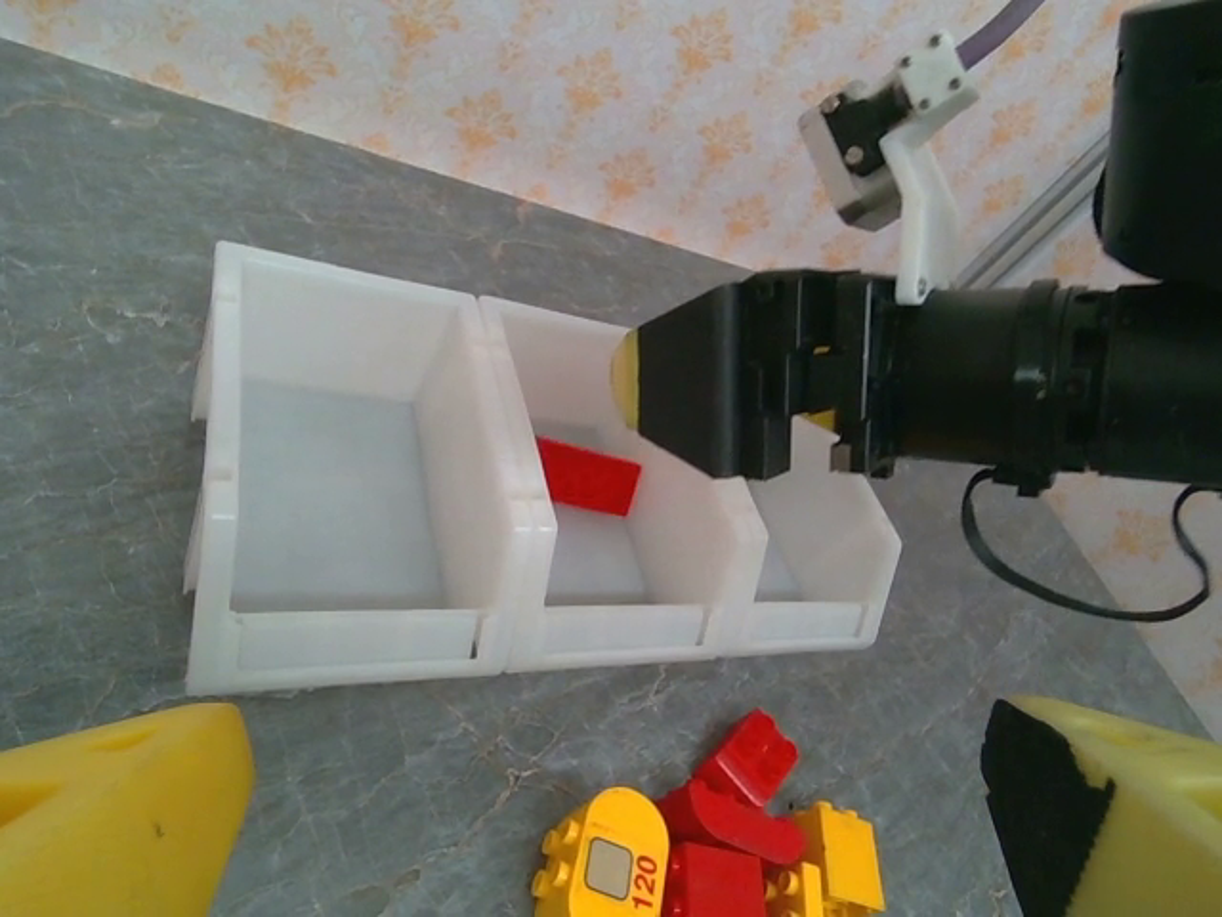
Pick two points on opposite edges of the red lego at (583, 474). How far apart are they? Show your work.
Real size ≈ 3.3 cm
Edge pixels: (575, 505), (590, 451)
Apparent size = √((590 - 575)² + (505 - 451)²) = 56 px
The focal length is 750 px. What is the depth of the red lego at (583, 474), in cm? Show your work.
Distance = focal length · real size / apparent size = 750 · 3.3 / 56 = 44.2 cm
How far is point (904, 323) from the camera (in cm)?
23.2
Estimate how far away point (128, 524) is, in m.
0.307
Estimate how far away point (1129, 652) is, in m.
0.662
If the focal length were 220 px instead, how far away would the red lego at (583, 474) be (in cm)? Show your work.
Distance = focal length · real size / apparent size = 220 · 3.3 / 56 = 13.0 cm
